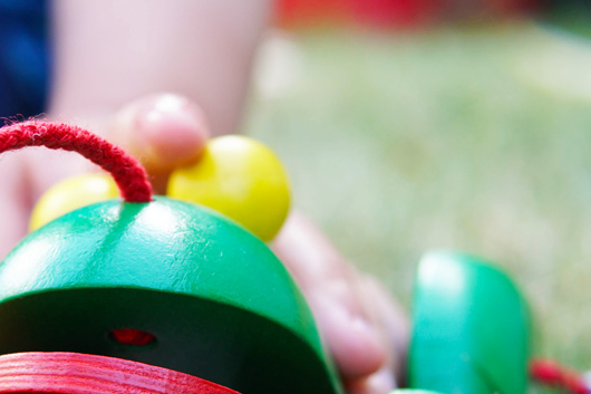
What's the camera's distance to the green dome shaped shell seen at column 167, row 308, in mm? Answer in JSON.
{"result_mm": 262}
